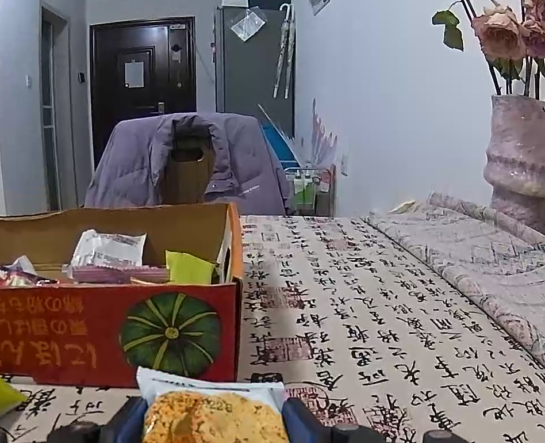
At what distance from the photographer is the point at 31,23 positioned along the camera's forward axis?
275.0cm

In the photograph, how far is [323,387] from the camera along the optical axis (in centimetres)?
24.9

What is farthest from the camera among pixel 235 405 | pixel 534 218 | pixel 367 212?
pixel 367 212

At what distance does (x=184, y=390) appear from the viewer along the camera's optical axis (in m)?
0.126

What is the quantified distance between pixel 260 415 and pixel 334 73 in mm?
2102

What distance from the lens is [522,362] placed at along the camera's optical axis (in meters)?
0.280

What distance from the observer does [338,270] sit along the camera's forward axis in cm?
46.2

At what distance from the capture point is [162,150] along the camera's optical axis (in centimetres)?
117.3

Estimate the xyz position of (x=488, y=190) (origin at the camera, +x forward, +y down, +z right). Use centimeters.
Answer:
(87.4, -8.8, 48.3)

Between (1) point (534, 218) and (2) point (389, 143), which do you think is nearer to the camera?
(1) point (534, 218)

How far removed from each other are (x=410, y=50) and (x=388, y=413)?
125.0 cm

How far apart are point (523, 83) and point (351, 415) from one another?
59.0 centimetres

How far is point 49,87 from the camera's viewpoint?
3.401 meters

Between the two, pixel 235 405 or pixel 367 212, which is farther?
pixel 367 212

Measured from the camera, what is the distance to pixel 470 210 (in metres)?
0.680

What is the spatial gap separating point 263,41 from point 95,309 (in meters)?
3.033

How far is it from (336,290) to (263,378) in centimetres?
16.9

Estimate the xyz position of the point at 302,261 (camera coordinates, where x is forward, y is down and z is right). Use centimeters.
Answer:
(48.8, 4.5, 3.5)

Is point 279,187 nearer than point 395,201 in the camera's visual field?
Yes

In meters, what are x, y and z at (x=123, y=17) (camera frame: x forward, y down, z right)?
(4.191, -2.349, -1.532)

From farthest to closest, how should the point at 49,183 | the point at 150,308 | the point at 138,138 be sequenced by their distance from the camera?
1. the point at 49,183
2. the point at 138,138
3. the point at 150,308

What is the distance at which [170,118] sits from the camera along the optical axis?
1.176m

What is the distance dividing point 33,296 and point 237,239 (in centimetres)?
14.8
